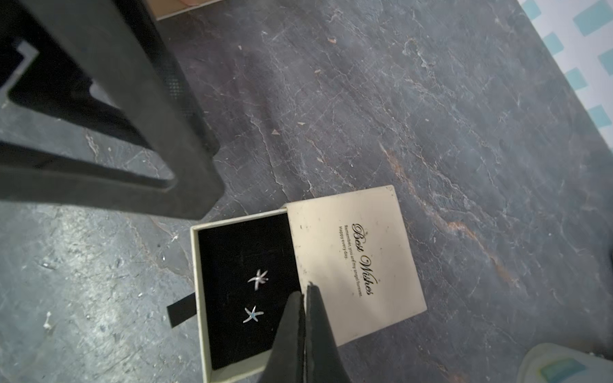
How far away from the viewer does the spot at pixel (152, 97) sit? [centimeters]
I'd say 5.4 centimeters.
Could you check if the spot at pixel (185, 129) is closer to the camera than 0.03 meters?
No.
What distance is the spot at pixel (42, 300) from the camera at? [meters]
Roughly 0.125 meters.
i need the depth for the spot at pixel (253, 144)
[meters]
That's 0.177 meters.
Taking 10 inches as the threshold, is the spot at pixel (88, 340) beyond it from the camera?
No.
